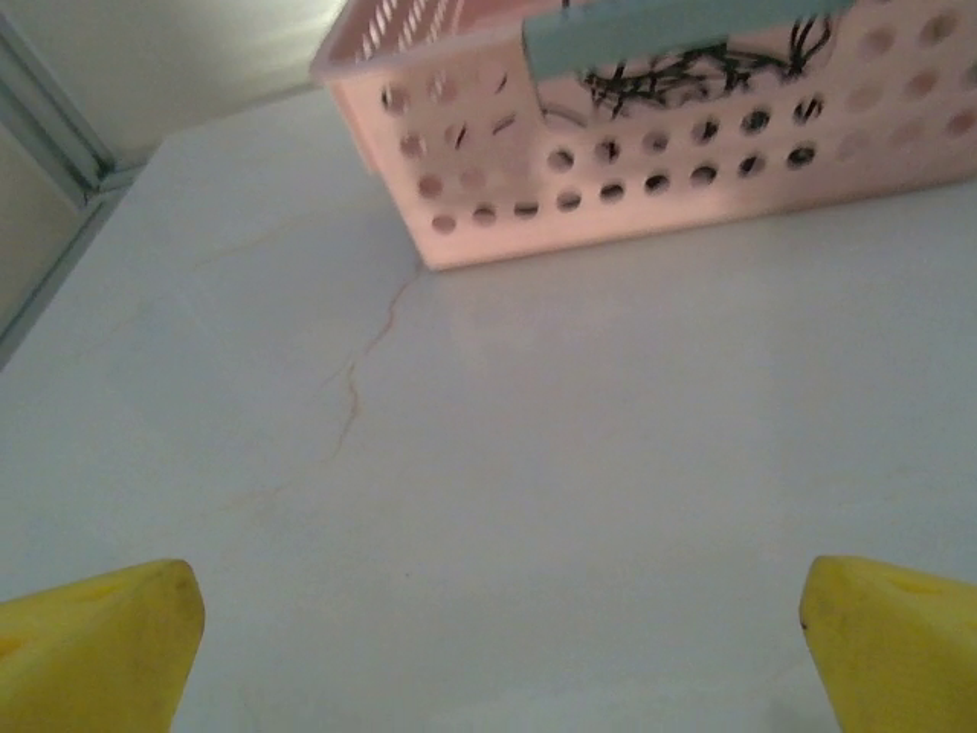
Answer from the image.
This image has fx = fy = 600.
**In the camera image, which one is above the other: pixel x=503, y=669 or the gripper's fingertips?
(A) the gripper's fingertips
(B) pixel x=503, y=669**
(A) the gripper's fingertips

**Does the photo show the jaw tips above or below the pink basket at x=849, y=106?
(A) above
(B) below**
(B) below

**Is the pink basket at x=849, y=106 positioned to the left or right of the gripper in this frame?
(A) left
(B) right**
(B) right

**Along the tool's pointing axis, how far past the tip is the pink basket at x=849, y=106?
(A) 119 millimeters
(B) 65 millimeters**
(A) 119 millimeters

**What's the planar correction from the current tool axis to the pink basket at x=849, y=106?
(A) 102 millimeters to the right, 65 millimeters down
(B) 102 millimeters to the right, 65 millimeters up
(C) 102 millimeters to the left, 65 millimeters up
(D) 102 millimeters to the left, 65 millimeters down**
(B) 102 millimeters to the right, 65 millimeters up

